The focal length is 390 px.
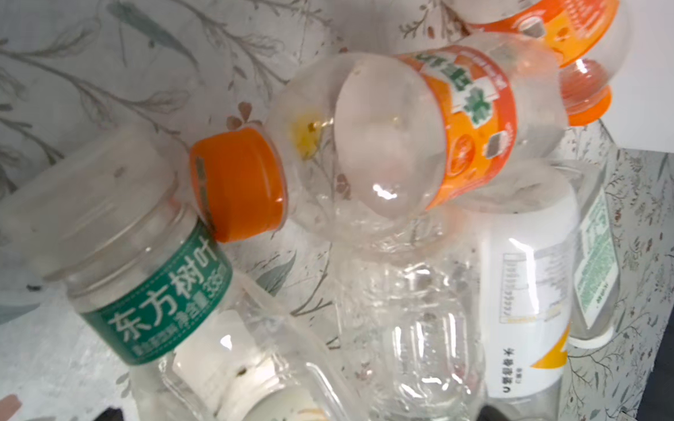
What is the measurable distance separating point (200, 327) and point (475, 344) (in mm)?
111

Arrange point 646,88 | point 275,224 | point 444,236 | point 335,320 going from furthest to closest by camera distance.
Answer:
point 646,88 > point 335,320 > point 444,236 > point 275,224

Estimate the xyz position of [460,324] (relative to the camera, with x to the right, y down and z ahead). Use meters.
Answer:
(0.045, 0.040, 0.150)

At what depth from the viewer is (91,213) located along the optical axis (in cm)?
8.1

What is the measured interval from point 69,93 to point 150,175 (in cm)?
4.5

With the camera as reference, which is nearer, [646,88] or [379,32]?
[379,32]

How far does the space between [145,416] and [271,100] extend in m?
0.109

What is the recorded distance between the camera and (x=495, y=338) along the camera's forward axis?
0.640 ft

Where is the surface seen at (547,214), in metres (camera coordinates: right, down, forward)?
(0.087, 0.002, 0.172)

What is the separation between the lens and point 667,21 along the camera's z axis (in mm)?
223

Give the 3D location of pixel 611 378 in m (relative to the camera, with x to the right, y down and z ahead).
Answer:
(0.334, 0.193, 0.514)

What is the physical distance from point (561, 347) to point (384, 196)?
141mm

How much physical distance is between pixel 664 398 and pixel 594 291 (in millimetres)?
518

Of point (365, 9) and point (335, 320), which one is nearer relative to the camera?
point (365, 9)

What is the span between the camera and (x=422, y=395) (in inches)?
6.24

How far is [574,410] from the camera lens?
1.483ft

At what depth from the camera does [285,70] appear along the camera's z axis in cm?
15.3

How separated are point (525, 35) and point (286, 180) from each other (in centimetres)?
13.1

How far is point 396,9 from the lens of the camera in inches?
7.25

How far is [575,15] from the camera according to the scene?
0.571 ft

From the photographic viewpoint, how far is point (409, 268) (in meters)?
0.142

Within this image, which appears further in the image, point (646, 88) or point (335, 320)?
point (646, 88)

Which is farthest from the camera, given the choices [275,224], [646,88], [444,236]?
[646,88]
